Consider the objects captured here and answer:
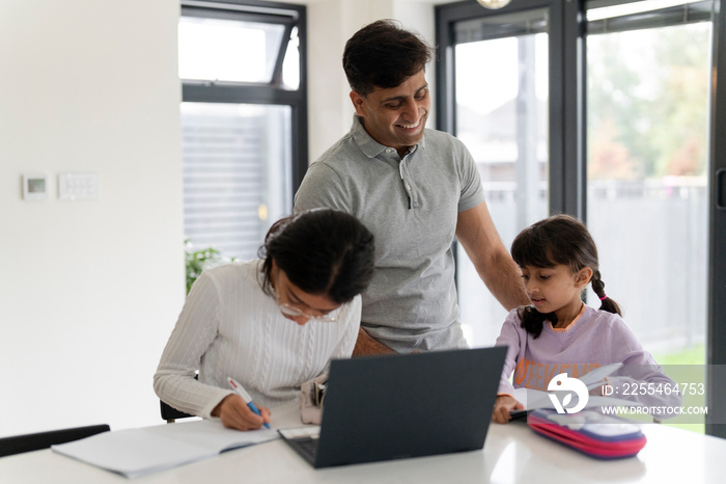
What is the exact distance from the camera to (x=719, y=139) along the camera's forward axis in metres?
2.97

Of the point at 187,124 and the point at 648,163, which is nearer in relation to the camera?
the point at 648,163

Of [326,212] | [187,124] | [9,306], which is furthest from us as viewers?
[187,124]

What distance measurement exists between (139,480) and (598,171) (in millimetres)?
2653

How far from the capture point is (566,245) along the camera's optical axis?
1.94 meters

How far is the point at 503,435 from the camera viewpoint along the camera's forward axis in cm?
154

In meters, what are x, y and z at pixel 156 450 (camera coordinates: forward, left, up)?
(1.44, 0.36, -0.36)

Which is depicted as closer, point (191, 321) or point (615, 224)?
point (191, 321)

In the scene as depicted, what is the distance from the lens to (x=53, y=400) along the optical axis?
3170 millimetres

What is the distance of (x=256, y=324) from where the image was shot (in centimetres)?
170

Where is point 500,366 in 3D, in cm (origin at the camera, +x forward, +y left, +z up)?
(139, -23, -21)

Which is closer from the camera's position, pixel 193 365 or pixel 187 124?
pixel 193 365

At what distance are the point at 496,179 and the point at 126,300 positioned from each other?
1.81 metres

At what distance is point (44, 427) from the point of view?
3148 mm

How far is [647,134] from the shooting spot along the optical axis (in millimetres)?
3309

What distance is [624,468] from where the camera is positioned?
138 centimetres

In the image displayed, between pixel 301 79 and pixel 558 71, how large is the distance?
1.30 metres

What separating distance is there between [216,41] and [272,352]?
2.59 m

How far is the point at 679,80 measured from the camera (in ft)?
10.3

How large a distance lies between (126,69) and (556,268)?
6.83 feet

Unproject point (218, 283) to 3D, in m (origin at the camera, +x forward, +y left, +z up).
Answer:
(1.68, 0.29, -0.08)

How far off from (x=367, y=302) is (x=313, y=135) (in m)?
2.27

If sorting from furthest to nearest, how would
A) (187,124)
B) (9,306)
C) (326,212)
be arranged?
(187,124) → (9,306) → (326,212)
